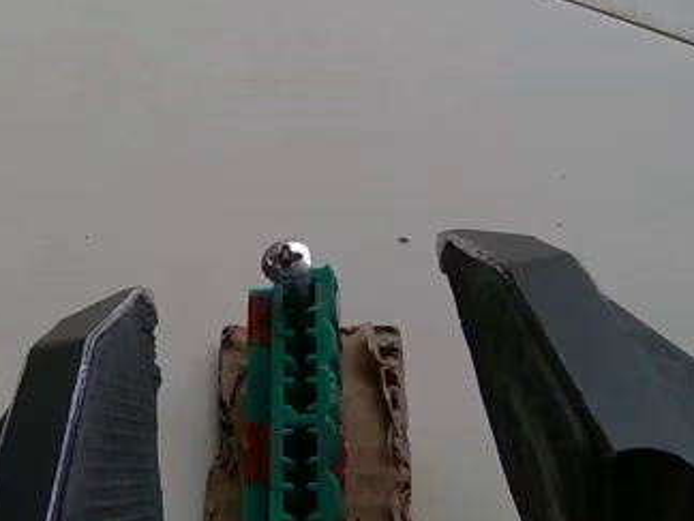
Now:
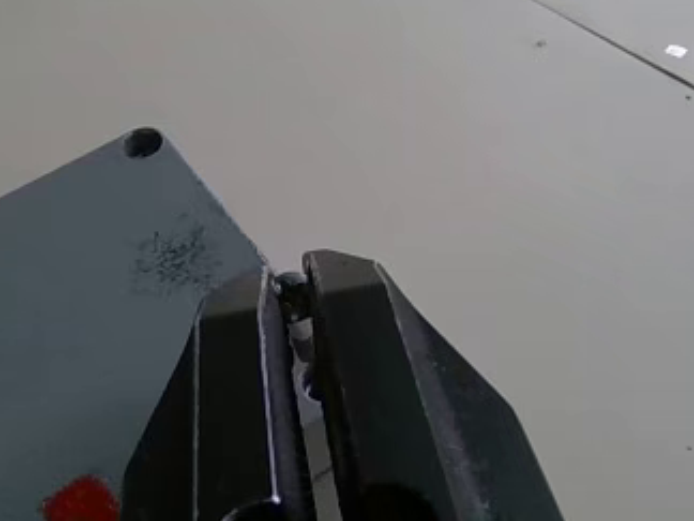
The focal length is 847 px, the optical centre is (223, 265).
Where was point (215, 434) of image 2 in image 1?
on the gripper
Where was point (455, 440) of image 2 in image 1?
on the gripper
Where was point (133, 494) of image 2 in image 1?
on the gripper
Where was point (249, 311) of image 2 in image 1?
on the gripper
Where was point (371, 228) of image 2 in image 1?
out of view
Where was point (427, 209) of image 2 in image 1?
out of view
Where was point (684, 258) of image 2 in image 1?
out of view
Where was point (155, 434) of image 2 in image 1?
on the gripper
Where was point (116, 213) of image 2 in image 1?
out of view
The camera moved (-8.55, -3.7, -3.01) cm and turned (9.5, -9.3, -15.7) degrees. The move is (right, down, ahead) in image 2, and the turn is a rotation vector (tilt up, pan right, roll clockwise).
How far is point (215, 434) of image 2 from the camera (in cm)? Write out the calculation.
Match in image 1: it moves with the camera, so can't triangulate
Depth ≈ 7.1 cm
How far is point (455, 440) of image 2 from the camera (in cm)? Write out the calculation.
Match in image 1: it moves with the camera, so can't triangulate
Depth ≈ 6.5 cm
